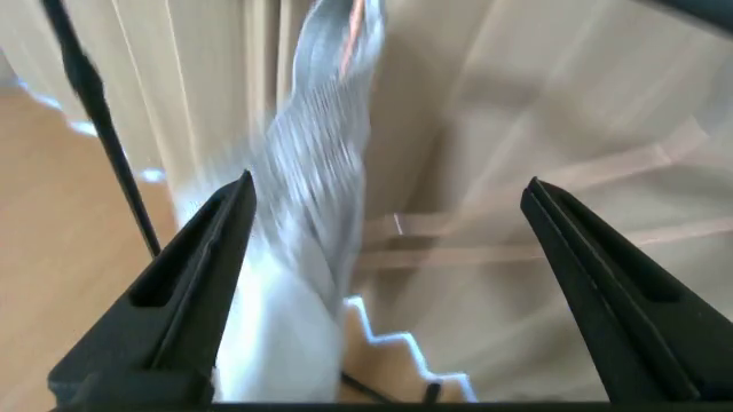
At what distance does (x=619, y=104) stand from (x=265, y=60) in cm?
47.1

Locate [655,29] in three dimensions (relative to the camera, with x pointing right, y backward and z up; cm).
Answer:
(28.7, -36.6, 17.8)

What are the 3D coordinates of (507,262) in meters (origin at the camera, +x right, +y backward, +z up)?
(0.269, -0.705, -0.103)

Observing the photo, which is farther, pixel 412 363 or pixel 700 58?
pixel 412 363

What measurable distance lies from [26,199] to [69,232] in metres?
0.177

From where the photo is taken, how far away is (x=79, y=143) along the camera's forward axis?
1.195 meters

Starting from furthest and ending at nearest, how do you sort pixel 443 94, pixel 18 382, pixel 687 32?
pixel 18 382 > pixel 443 94 > pixel 687 32

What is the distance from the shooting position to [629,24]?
14.60 inches

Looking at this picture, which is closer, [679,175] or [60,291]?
[679,175]

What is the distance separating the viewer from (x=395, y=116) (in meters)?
0.555

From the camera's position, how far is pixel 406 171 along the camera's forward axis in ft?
2.084

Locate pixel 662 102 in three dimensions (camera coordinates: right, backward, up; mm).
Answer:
(330, -411, 118)

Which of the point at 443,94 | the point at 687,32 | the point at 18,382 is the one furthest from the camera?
the point at 18,382

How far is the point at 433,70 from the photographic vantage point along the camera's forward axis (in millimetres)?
478

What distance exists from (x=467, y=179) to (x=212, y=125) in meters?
0.479

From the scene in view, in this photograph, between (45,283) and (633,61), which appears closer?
(633,61)

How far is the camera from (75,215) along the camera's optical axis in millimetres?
1075

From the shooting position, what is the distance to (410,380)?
1.010 m

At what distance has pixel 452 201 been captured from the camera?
658mm

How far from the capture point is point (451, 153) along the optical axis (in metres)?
0.581

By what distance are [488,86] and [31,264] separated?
1.213 metres

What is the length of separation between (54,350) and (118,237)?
316 mm

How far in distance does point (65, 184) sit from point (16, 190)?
12.4 centimetres
